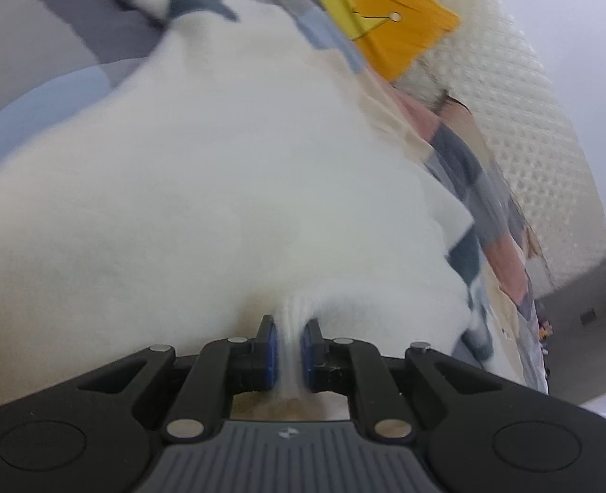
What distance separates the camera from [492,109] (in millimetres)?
972

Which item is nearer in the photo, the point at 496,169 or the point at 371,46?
the point at 371,46

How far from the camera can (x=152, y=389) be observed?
0.074 meters

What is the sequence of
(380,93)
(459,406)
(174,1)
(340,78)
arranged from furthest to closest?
(380,93) > (340,78) > (174,1) > (459,406)

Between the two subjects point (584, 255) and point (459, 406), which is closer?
point (459, 406)

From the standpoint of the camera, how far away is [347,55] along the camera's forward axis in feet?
2.101

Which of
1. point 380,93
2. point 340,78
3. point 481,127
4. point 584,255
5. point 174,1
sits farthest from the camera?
point 584,255

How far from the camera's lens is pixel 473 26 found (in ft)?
2.758

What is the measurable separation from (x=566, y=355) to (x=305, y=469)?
1.973 m

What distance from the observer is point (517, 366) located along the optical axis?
728 millimetres

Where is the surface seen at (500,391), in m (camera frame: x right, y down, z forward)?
(0.046, 0.033, 0.067)

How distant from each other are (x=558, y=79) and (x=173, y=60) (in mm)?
1298

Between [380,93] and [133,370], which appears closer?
[133,370]

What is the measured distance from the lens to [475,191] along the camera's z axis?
2.699 ft

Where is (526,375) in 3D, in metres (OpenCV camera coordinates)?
(0.599, 0.341, 0.757)

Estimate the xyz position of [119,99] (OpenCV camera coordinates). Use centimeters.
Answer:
(-10.4, -8.4, 16.9)

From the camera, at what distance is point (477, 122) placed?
1.006 meters

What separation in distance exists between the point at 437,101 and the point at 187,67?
0.978 meters

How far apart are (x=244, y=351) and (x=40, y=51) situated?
0.214 metres

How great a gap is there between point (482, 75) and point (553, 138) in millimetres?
352

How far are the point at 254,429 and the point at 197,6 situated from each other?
0.325 meters

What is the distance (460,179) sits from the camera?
31.85 inches

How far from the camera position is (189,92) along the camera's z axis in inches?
8.54
